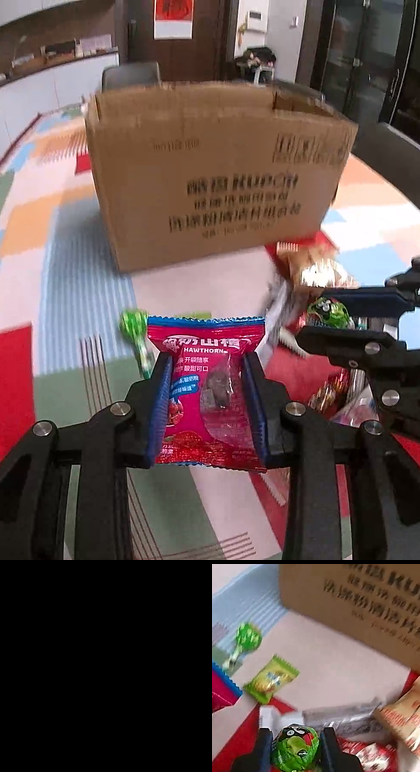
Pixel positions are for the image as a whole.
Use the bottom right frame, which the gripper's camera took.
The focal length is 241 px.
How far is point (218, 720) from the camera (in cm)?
19.3
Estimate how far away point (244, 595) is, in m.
0.278
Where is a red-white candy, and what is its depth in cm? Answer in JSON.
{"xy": [371, 755], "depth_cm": 15.8}
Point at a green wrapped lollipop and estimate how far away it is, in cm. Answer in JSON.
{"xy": [295, 749], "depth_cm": 10.5}
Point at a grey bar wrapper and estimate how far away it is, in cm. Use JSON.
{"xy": [339, 714], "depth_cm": 17.9}
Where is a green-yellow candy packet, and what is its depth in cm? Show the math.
Position in the image: (271, 678)
Edges: (260, 670), (279, 689)
Size in pixels = sqrt((279 - 260)^2 + (689 - 670)^2) = 27 px
Real size ≈ 2.2 cm
Distance from the camera = focal length * real size / size in pixels = 241 * 2.2 / 27 = 19.6 cm
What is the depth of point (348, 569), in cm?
17.5
